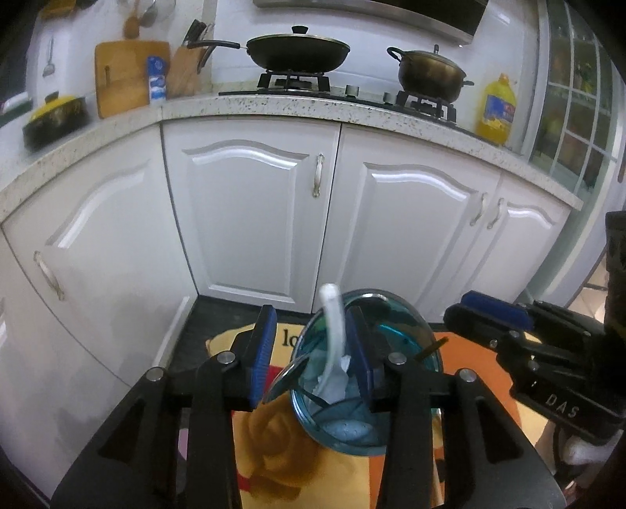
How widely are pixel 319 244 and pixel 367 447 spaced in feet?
1.88

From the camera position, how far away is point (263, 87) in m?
0.65

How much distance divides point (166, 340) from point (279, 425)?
614 millimetres

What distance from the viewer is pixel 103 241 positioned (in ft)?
1.18

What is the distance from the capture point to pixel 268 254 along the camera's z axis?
0.71 m

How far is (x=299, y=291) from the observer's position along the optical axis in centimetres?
80.9

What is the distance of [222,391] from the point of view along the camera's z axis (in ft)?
0.21

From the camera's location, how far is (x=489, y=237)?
1.930 ft

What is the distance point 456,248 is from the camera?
62.9cm

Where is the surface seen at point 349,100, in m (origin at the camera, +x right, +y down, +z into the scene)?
(0.089, -0.347, 0.452)

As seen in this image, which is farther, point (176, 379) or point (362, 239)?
point (362, 239)

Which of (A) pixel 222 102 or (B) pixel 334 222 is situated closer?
(A) pixel 222 102

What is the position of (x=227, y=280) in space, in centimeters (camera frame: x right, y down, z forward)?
(-28.7, 8.5, 81.5)

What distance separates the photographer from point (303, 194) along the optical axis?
576 mm

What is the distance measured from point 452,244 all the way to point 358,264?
294 millimetres

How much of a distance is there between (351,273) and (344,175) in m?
0.32

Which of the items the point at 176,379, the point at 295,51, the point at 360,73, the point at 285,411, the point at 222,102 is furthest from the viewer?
the point at 360,73

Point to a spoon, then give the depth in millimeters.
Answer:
(285, 382), 140 millimeters
